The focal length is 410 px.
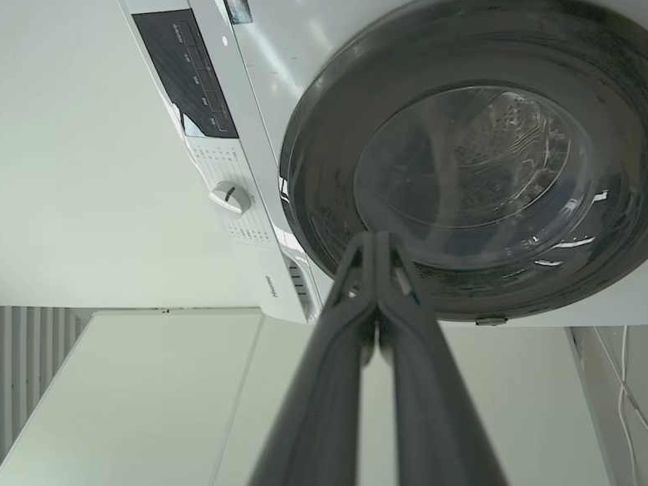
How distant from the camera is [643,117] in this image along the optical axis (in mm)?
364

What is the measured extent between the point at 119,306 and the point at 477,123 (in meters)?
2.068

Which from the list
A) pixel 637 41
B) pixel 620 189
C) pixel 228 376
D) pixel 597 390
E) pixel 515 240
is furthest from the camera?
pixel 228 376

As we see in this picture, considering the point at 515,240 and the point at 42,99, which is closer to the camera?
the point at 515,240

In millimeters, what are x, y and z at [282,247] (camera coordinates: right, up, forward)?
(-62, -5, 642)

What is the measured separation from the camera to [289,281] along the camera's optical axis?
2.268ft

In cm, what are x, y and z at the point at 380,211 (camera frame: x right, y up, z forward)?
(8.0, 4.7, 58.3)

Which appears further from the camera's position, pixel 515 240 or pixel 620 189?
pixel 515 240

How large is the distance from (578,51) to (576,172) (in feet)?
0.651

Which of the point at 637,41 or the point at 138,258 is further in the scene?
the point at 138,258

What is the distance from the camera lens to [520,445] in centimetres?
119.2

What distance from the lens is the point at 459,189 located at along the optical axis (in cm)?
55.8

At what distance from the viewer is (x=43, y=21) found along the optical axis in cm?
110.5

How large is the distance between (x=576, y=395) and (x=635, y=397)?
0.202 metres

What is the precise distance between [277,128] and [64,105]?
113.2cm

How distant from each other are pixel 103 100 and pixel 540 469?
1.674 metres

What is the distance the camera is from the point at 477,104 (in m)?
0.466

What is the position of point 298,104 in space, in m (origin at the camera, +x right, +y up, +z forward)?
(-0.026, 0.144, 0.422)

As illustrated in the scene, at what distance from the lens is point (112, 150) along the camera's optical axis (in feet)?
4.627

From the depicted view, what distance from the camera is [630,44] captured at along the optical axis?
0.318 m

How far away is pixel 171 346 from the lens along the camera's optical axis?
1967 millimetres

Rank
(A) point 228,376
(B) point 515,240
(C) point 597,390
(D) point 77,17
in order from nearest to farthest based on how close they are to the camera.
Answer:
(B) point 515,240 → (D) point 77,17 → (C) point 597,390 → (A) point 228,376

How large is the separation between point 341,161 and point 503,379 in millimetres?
1176
